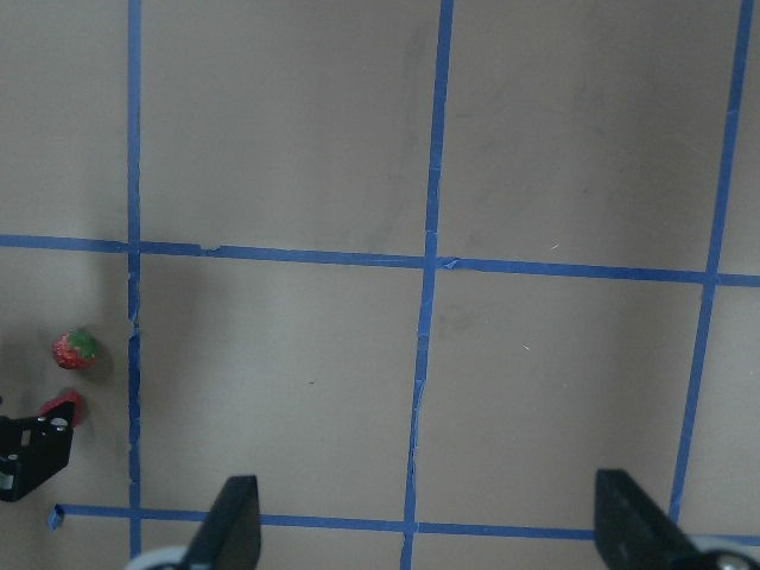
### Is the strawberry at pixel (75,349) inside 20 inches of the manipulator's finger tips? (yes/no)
Yes

